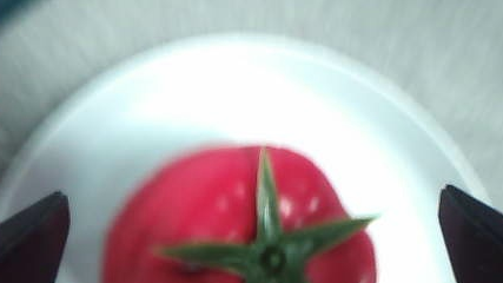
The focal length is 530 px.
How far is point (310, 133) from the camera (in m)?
0.226
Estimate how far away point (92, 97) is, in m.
0.204
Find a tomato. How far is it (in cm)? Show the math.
Location: (232, 257)
Edges: (105, 251), (372, 251)
Apparent size = 372 − 105 = 267 px
Real size ≈ 7.4 cm
Distance = focal length × real size / apparent size = 530 × 7.4 / 267 = 14.7 cm
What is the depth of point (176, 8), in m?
0.249
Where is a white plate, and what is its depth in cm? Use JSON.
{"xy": [222, 89], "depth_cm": 22.6}
